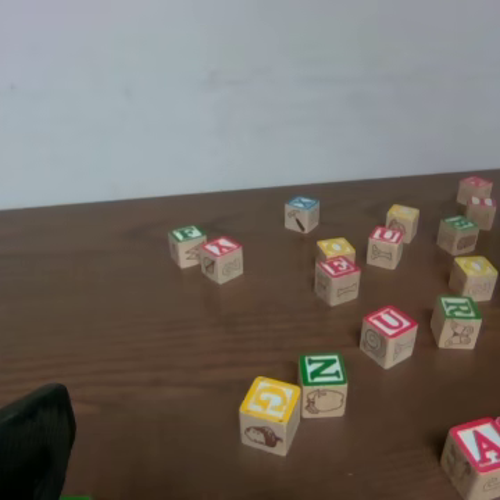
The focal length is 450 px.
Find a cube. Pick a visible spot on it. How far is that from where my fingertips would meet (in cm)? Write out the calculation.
Where the fingertips would meet: pixel (286, 409), depth ≈ 9.5 cm
Cube: pixel (268, 409), depth ≈ 26.6 cm
Forward = object depth − fingertip depth = 26.6 − 9.5 = 17.1 cm
Right of the fingertips ≈ -1.2 cm
Down from the fingertips ≈ 6.0 cm
Distance = √(forward² + right² + down²) = √(17.1² + (-1.2)² + 6.0²) = 18.2 cm
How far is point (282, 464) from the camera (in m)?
0.268
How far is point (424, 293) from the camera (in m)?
0.418
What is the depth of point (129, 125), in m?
0.555
